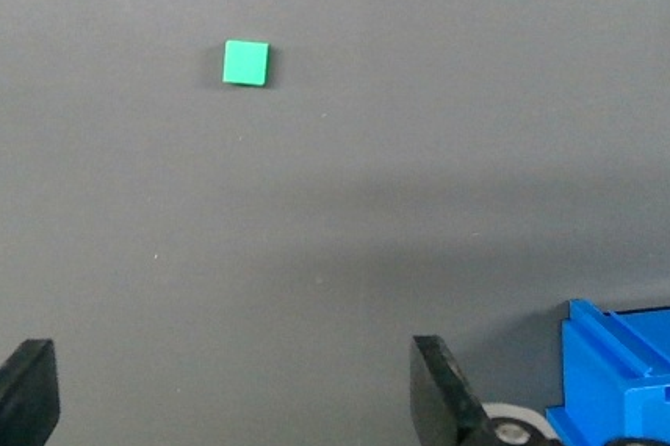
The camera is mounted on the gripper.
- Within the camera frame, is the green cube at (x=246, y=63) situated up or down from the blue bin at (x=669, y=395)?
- up
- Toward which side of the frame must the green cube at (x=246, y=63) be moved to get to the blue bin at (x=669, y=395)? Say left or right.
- right
